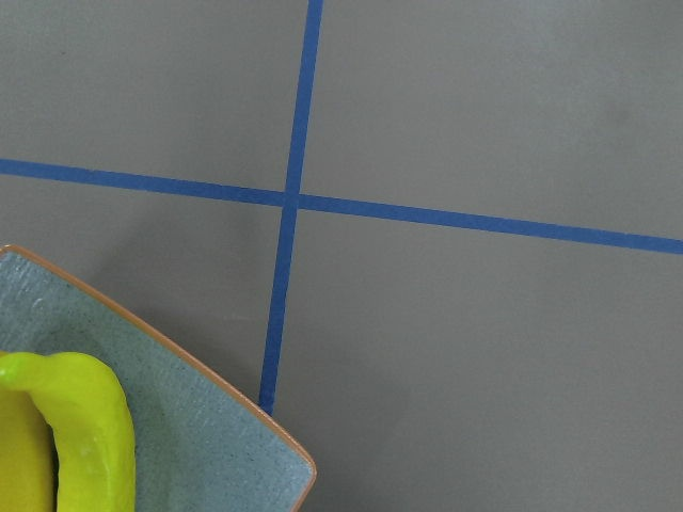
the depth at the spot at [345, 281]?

The spot at [345, 281] appears at a camera distance of 0.333 m.

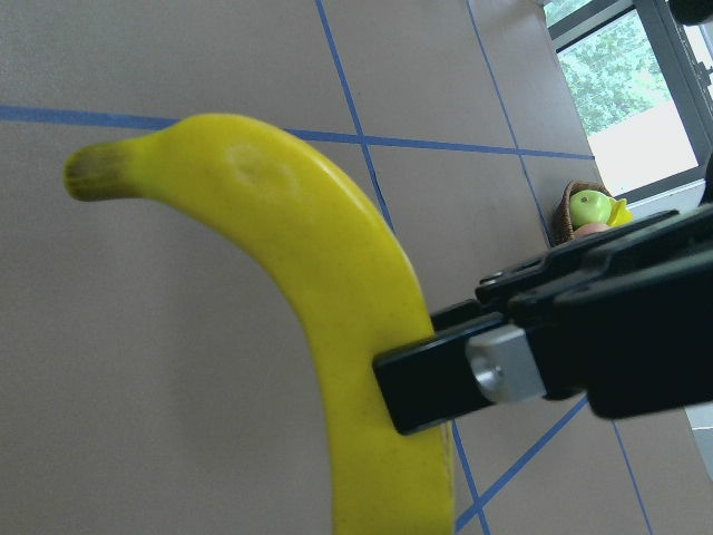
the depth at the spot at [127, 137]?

The spot at [127, 137] appears at a camera distance of 0.364 m.

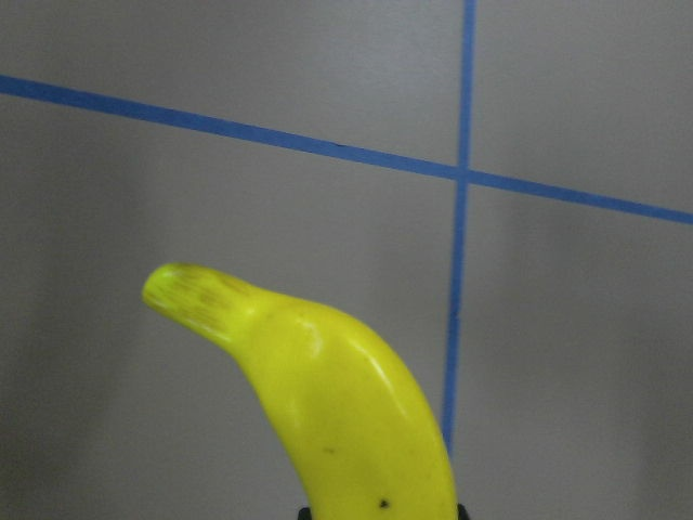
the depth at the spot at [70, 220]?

The spot at [70, 220] appears at a camera distance of 0.288 m.

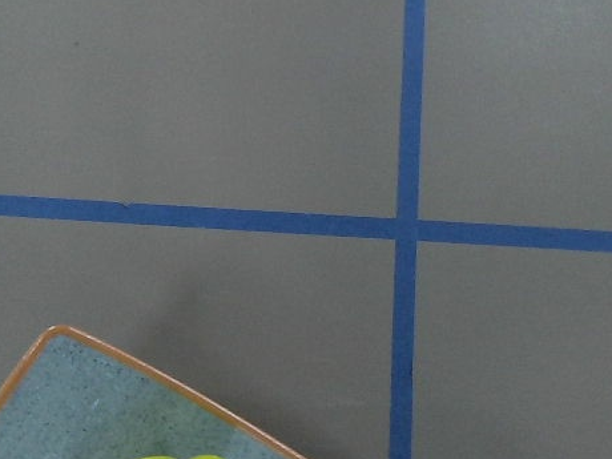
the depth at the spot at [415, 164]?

The spot at [415, 164] appears at a camera distance of 0.305 m.

